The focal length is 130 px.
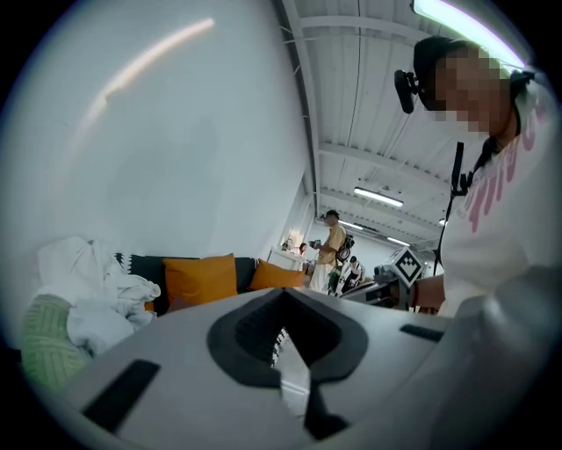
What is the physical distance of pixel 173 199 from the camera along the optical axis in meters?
0.497

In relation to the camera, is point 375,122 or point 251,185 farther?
point 375,122

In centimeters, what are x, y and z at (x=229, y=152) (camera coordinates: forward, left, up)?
(71.8, 30.1, 41.9)

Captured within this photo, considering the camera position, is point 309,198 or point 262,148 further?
point 309,198

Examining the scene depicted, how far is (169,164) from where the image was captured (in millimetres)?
430

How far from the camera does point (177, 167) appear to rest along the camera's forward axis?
47.0cm

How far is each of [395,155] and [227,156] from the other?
7.858ft

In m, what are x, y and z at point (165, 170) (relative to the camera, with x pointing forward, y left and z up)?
(0.424, 0.470, 0.209)

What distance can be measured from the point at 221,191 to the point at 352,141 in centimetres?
210.9

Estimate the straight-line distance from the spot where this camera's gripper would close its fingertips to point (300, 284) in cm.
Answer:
126.8

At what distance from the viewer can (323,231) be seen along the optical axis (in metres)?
4.961

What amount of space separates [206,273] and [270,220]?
1078mm

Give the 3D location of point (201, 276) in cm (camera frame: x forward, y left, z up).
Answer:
(55.0, 37.2, -26.3)

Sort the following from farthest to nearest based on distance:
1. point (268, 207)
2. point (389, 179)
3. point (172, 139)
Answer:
point (389, 179)
point (268, 207)
point (172, 139)

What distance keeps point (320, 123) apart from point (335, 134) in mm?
303

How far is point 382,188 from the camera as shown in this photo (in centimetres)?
206.6

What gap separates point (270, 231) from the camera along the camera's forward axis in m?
1.708

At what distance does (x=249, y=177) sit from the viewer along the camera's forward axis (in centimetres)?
99.4

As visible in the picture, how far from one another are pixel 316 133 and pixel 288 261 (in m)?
1.938

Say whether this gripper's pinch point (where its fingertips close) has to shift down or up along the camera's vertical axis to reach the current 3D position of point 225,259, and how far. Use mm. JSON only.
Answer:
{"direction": "down", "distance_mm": 193}

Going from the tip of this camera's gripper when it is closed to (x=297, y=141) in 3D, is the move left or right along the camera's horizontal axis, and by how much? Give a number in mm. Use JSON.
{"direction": "right", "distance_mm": 241}

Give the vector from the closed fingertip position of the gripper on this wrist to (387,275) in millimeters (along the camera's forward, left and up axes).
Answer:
(109, -219, -60)

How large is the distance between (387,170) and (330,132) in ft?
4.250

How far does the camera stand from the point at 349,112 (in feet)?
4.291

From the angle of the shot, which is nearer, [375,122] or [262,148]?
[262,148]

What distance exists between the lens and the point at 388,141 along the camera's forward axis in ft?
4.646

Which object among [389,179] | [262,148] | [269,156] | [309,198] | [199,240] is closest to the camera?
[199,240]
